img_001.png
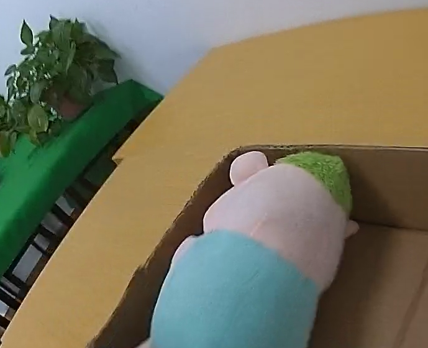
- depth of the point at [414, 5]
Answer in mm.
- 608mm
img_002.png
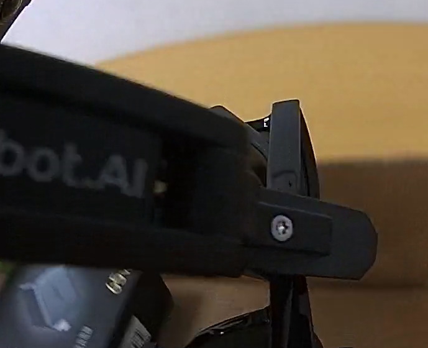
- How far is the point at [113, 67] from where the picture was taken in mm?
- 723mm
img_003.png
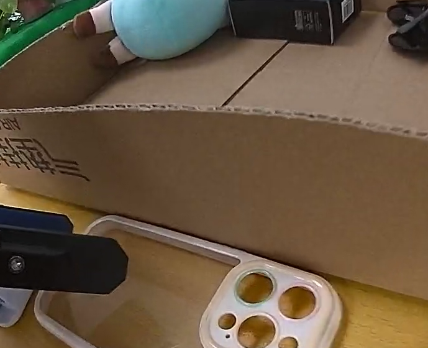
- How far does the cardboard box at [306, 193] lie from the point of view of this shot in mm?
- 117mm
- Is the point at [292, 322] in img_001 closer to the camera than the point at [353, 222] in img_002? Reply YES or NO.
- NO
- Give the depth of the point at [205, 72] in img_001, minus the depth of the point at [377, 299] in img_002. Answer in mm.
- 616mm
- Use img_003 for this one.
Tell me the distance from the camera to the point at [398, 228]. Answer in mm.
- 106mm
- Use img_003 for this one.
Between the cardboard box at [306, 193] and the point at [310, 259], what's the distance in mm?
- 41mm
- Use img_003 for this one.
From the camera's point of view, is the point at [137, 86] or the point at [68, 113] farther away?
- the point at [137, 86]
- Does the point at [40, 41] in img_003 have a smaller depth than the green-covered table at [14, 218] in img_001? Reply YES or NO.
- YES
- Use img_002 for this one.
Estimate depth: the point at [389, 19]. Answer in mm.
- 587mm
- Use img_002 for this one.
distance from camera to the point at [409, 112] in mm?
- 345mm
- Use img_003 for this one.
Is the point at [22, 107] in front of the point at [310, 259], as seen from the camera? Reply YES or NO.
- NO
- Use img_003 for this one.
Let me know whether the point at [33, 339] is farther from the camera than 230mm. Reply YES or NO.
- NO
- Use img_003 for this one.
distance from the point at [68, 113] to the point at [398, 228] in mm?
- 133mm
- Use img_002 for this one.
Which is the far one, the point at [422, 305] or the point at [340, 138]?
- the point at [340, 138]
